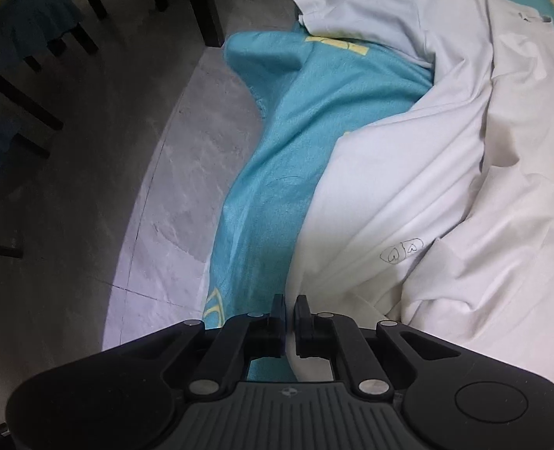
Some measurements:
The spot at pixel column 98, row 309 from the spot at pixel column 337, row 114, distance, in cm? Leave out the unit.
71

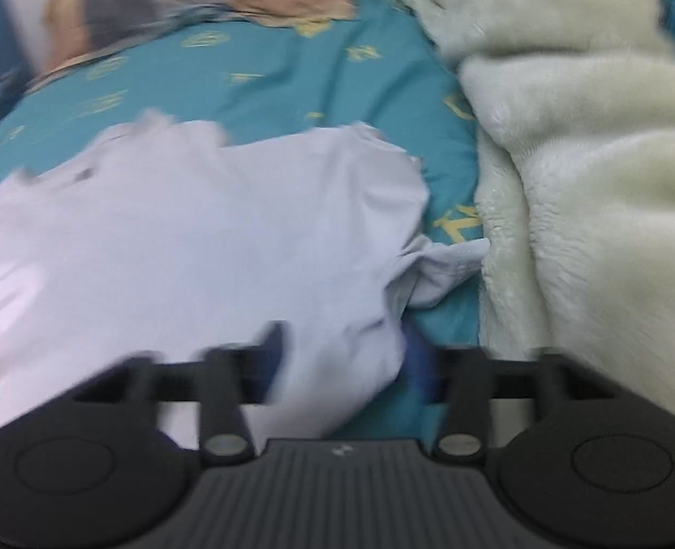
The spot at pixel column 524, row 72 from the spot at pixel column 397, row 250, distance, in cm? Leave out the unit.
13

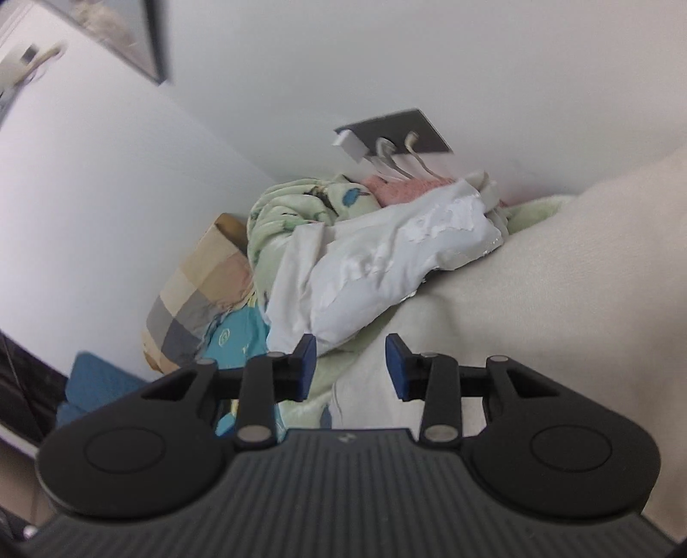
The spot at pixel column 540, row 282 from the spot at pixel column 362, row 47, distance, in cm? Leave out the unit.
31

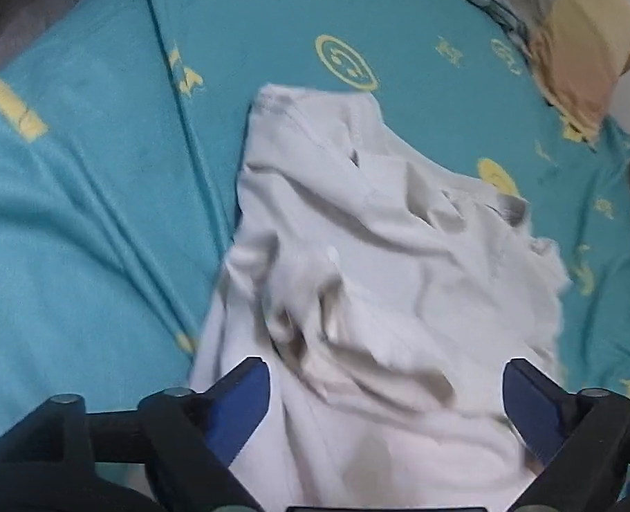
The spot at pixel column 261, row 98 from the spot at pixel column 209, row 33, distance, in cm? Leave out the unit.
9

